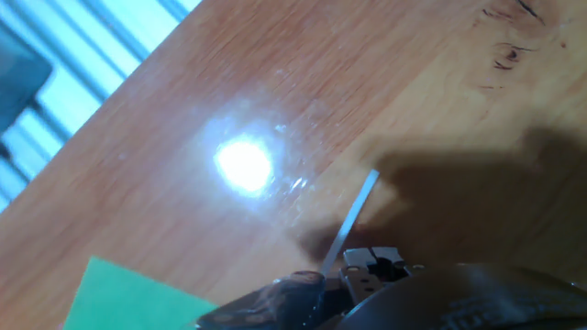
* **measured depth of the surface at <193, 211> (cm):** 33.3
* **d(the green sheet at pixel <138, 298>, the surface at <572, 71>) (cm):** 38.7
